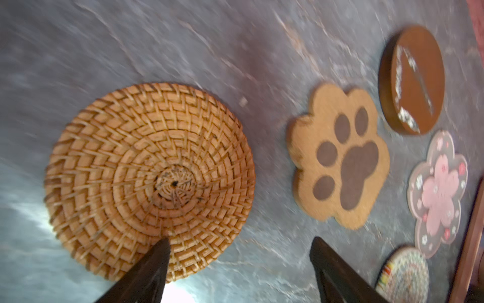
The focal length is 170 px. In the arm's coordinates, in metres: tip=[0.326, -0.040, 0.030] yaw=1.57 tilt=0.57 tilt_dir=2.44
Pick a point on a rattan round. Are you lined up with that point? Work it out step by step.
Rattan round: at (149, 180)
Where the gripper would land: (229, 234)
Error right in the image ≈ -0.044 m
Error up in the image ≈ 0.036 m
Image right, in the arm's axes = (cos(yaw), sin(yaw)) = (cos(1.57), sin(1.57)) = (0.001, 1.000)
Image up, in the arm's axes = (-sin(yaw), cos(yaw)) = (-1.000, 0.001)
Move = error right * image right + error up * image up = -0.044 * (0.001, 1.000) + 0.036 * (-1.000, 0.001) = (-0.036, -0.044) m
New position = tip + move = (0.326, -0.040) + (-0.036, -0.044) = (0.290, -0.084) m
Length of the move = sqrt((-0.036)^2 + (-0.044)^2) = 0.057 m
Lined up (within 0.02 m)? 0.057 >= 0.02, so no
